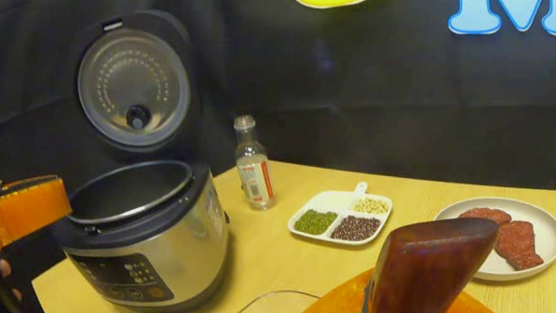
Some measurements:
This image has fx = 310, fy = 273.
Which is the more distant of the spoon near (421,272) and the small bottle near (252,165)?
the small bottle
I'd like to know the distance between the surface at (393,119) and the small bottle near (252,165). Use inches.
12 in
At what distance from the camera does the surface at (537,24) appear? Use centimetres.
35 cm
